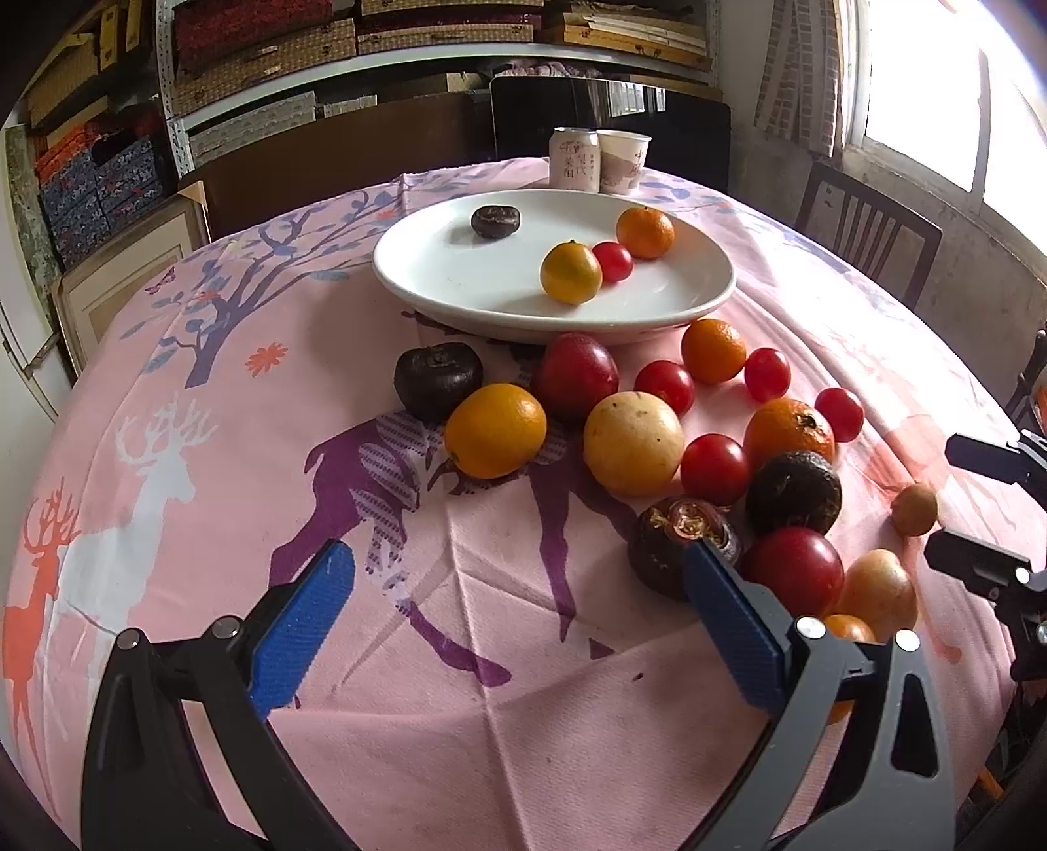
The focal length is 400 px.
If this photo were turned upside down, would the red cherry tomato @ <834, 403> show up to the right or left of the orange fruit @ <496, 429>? left
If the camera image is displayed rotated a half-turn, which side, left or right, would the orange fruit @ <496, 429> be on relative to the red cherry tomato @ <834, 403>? right
